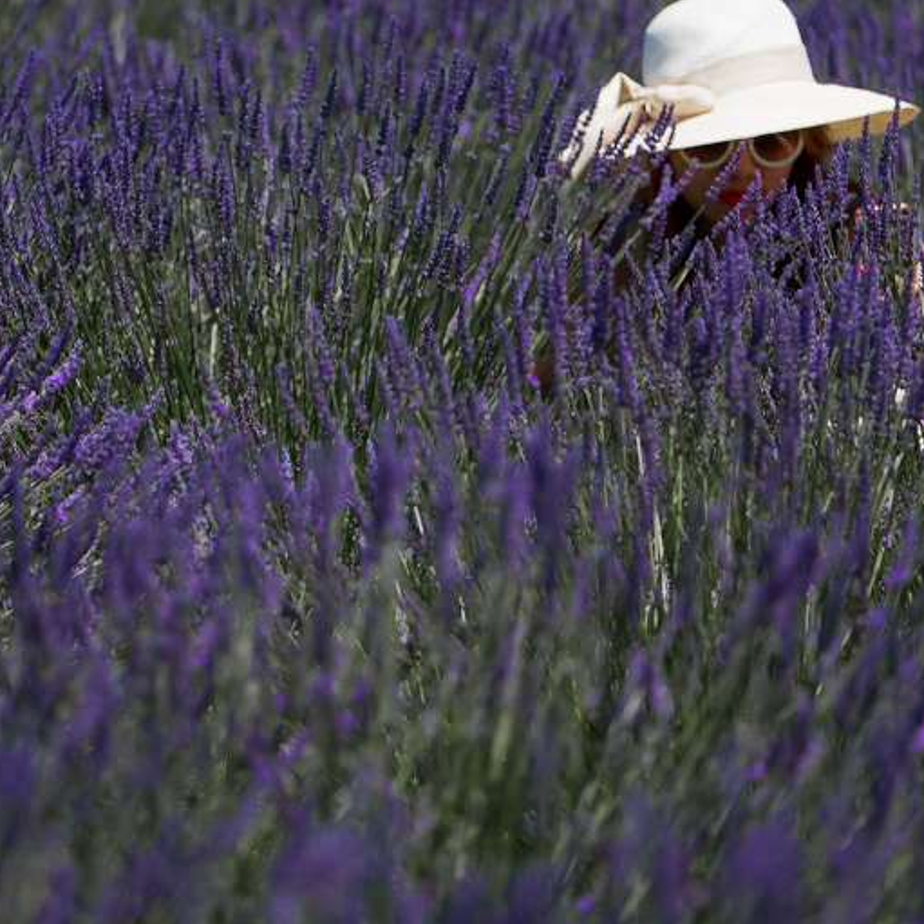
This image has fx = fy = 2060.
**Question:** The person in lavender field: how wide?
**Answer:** roughly 0.44 metres

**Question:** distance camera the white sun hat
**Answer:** Its depth is about 2.33 metres.

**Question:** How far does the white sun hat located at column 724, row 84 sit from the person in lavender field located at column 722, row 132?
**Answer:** That's roughly 0.11 metres.

